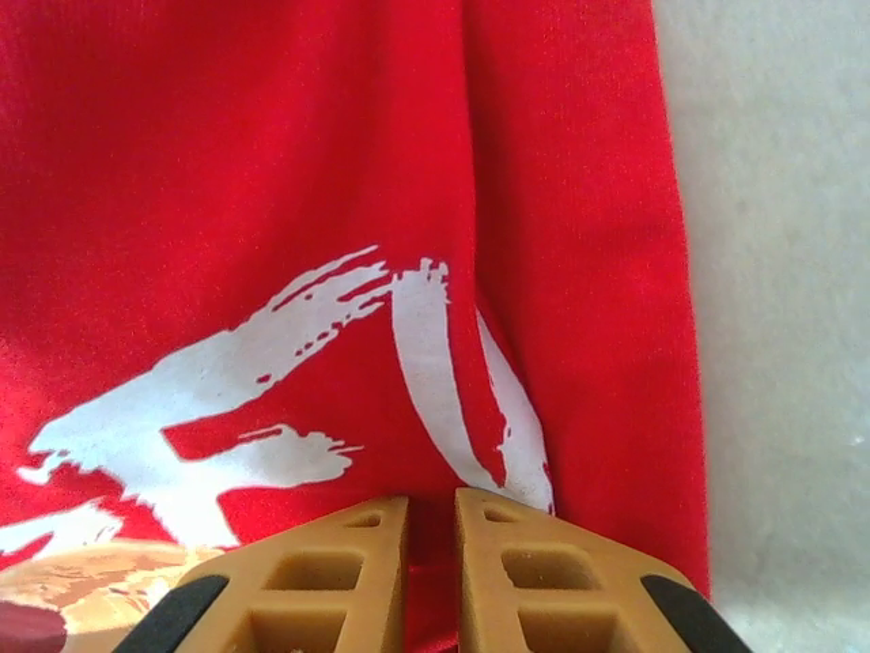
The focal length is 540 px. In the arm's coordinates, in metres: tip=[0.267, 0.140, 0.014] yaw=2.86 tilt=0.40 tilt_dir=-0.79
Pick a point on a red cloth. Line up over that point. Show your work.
Red cloth: at (279, 211)
Where the gripper would land: (435, 516)
Gap right in the image: about -0.022 m
Gap up in the image: about 0.053 m
Image right, in the arm's axes = (cos(yaw), sin(yaw)) = (cos(2.86), sin(2.86)) = (-0.961, 0.278)
Image up, in the arm's axes = (-sin(yaw), cos(yaw)) = (-0.278, -0.961)
Move = gap right * image right + gap up * image up = -0.022 * (-0.961, 0.278) + 0.053 * (-0.278, -0.961) = (0.006, -0.057) m
Goal = tip + move = (0.267, 0.140) + (0.006, -0.057) = (0.273, 0.083) m
Distance to move = sqrt(0.006^2 + (-0.057)^2) = 0.057 m
Lined up to begin with (within 0.02 m)? 0.057 >= 0.02, so no
